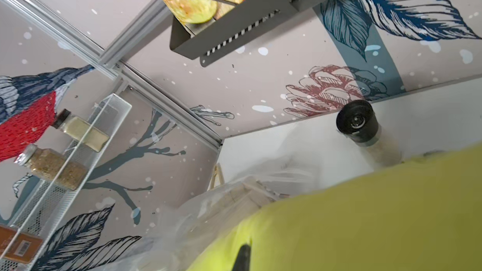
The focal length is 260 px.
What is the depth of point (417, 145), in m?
0.461
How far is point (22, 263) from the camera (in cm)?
46.5
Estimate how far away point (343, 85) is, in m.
0.615
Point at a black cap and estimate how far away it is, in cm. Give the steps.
Location: (356, 118)
Edge pixels: (348, 103), (364, 141)
Size in pixels = √((364 − 348)² + (141 − 103)²) = 41 px
Physical size ≈ 6.5 cm
Distance = focal length × physical size ÷ size in pixels = 260 × 6.5 ÷ 41 = 41.2 cm
